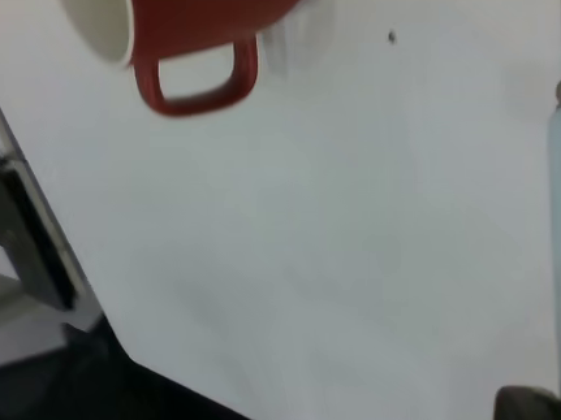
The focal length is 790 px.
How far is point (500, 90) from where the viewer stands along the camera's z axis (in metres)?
0.277

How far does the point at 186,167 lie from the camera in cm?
53.1

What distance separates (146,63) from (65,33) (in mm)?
330

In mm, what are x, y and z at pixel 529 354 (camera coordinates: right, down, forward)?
(102, 59, 326)

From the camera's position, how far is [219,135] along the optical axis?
0.469 metres

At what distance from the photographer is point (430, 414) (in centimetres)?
41.1

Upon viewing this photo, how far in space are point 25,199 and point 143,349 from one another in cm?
58.7

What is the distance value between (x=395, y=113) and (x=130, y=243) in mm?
436

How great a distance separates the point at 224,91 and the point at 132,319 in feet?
1.707

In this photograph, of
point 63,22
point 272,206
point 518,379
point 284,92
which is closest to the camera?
point 518,379

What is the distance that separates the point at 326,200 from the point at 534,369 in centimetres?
13.1

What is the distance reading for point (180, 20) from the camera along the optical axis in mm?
287

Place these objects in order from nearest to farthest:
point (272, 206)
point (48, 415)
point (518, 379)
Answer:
point (518, 379)
point (272, 206)
point (48, 415)

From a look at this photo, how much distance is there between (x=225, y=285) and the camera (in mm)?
568

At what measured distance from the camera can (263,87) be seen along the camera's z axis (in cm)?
40.3

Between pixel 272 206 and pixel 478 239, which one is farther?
pixel 272 206

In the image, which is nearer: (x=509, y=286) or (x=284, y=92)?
(x=509, y=286)

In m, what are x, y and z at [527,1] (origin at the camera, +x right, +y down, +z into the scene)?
(0.077, -0.065, 0.252)

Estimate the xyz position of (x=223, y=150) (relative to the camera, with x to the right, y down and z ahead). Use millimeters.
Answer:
(-34, -36, 473)

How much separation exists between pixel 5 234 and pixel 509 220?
135.4 cm

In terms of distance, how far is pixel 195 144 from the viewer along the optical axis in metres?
0.502

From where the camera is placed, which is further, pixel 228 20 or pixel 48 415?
pixel 48 415

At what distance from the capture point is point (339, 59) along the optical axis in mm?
342
